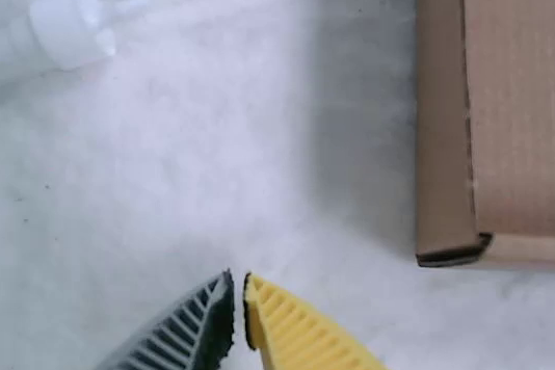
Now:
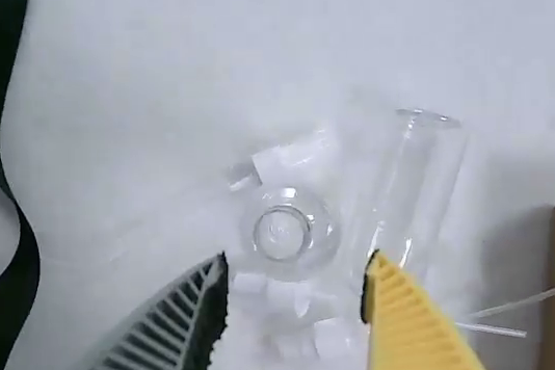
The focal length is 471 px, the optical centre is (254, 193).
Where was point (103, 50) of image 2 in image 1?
out of view
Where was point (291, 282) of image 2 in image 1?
out of view
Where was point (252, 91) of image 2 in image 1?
out of view
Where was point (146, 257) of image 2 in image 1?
out of view
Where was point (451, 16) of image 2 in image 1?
out of view
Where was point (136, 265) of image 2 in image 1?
out of view
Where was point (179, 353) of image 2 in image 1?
on the gripper
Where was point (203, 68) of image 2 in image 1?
out of view
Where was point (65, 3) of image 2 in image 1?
out of view
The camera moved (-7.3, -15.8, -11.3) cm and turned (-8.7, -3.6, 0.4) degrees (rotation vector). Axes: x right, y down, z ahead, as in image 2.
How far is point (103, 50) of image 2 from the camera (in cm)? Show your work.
Match in image 1: out of view, so can't triangulate
Depth by eye ≈ 25.4 cm
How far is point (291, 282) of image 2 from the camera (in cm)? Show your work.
Match in image 1: out of view, so can't triangulate
Depth by eye ≈ 25.5 cm
